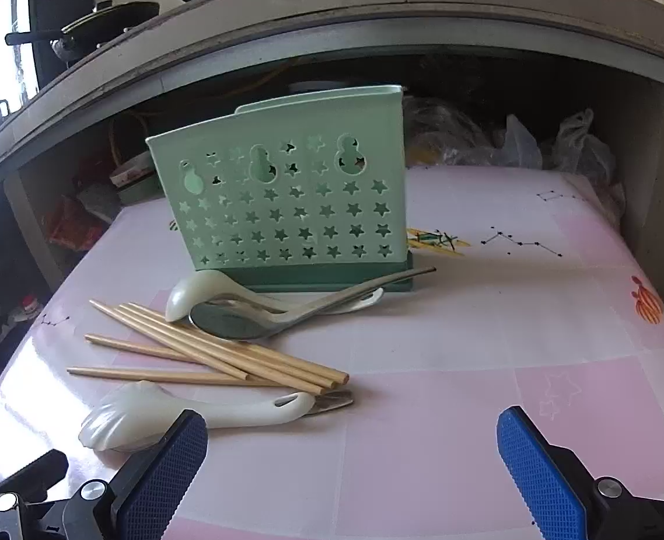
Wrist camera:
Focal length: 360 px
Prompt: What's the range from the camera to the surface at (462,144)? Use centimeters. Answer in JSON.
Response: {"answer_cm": 50.6}

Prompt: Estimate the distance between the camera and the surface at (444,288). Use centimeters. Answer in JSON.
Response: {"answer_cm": 25.4}

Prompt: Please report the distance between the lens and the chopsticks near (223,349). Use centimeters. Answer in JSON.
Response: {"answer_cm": 22.1}

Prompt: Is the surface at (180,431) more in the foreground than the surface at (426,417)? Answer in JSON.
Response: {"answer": true}

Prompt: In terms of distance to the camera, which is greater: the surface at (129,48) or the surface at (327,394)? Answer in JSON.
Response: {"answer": "surface at (129,48)"}

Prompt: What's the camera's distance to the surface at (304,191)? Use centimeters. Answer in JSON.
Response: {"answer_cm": 23.2}

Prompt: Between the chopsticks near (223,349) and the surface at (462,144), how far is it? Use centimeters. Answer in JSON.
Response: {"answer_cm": 46.5}

